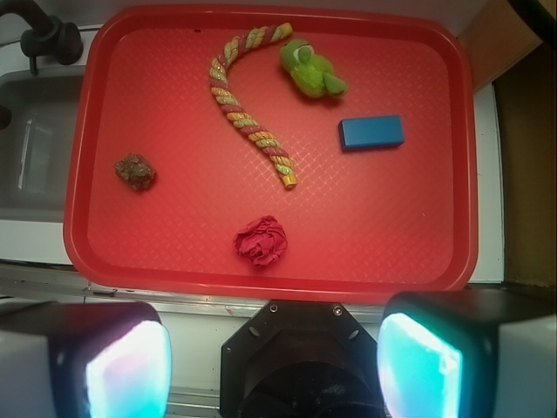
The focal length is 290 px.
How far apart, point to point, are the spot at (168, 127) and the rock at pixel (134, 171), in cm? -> roughly 6.0 cm
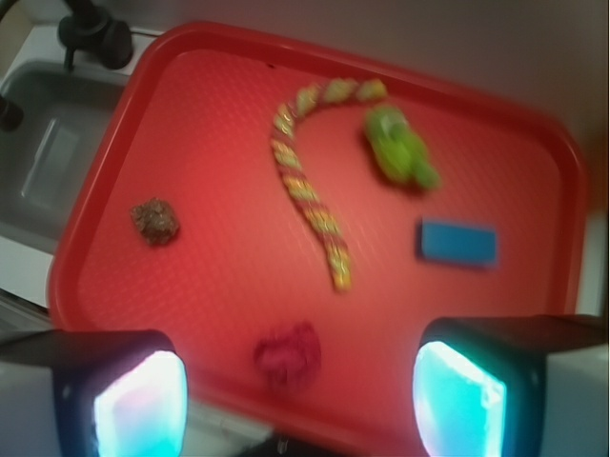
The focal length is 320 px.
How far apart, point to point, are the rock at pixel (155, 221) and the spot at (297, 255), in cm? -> roughly 11.2 cm
